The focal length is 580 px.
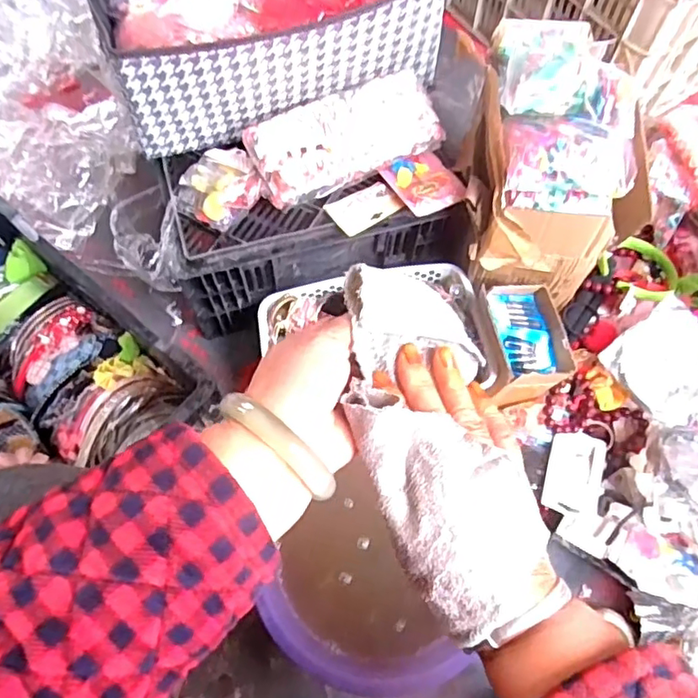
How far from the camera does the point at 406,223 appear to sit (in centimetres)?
73.4

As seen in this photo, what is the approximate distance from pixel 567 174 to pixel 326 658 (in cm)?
58.8

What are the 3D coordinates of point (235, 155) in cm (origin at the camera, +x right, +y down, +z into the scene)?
(-14.3, -24.4, 73.1)

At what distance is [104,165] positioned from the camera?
0.936m

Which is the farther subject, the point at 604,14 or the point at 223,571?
the point at 604,14

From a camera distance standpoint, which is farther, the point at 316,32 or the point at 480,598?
the point at 316,32

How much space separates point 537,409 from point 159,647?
2.083 ft

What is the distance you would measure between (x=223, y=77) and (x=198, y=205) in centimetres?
15.1

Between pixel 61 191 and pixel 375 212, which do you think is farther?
pixel 61 191

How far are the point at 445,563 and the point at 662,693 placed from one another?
4.14 inches

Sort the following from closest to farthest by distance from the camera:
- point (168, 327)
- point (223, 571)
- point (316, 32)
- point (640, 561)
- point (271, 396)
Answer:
point (223, 571) < point (271, 396) < point (316, 32) < point (640, 561) < point (168, 327)

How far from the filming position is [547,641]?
0.277 m

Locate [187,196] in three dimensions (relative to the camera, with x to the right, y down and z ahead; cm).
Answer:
(-20.7, -19.5, 74.1)

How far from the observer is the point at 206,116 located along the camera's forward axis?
0.705 meters

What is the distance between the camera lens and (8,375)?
0.708 metres

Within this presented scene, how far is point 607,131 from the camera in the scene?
640mm

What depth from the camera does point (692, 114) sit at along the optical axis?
1014 mm

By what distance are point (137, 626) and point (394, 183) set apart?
619mm

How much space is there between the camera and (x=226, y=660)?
0.708 metres

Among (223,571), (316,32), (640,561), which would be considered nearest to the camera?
(223,571)

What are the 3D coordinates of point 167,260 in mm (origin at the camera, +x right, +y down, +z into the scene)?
(-223, -109, 710)

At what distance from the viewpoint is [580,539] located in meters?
0.731

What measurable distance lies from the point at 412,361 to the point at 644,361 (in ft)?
1.966
